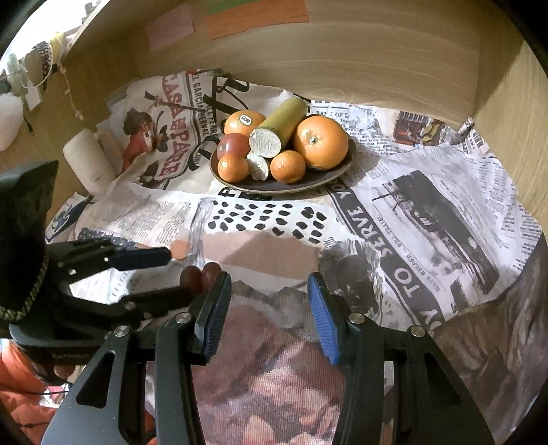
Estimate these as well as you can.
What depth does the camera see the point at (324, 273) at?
0.156 meters.

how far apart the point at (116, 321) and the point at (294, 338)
0.111 meters.

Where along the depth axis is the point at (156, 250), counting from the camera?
0.168 meters.

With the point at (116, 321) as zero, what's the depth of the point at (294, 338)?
0.034 meters.

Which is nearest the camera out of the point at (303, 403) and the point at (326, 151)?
The point at (303, 403).

